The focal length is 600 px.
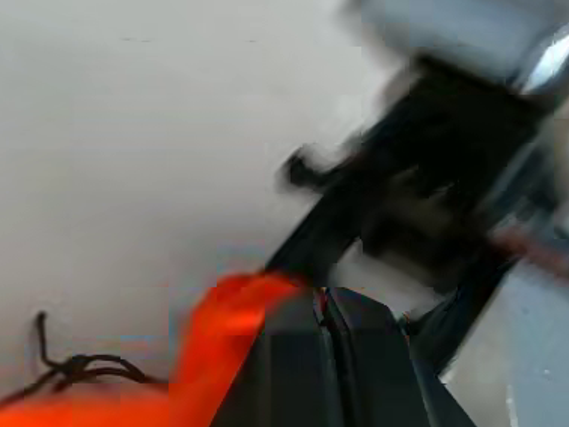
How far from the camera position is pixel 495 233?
5.78 inches

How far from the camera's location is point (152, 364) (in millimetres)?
195

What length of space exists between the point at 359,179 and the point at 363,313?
7.7 centimetres

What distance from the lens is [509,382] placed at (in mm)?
243

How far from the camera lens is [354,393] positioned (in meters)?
0.065

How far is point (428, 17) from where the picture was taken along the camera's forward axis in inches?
4.55

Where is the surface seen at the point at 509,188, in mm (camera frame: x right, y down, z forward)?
(52, -6, 139)

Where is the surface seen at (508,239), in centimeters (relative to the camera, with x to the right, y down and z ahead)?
(5.5, 0.7, 14.8)

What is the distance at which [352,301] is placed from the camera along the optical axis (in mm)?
87

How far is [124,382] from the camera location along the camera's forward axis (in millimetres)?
187

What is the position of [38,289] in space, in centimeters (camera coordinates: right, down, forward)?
(-8.6, 2.7, 20.1)

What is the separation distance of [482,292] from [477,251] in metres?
0.011

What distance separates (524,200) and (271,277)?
66 millimetres

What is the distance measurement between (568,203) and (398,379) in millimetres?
112

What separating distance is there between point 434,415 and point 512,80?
0.246ft

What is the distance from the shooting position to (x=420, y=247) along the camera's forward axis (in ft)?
0.508

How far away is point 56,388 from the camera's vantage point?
178 mm

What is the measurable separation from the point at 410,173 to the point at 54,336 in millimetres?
126
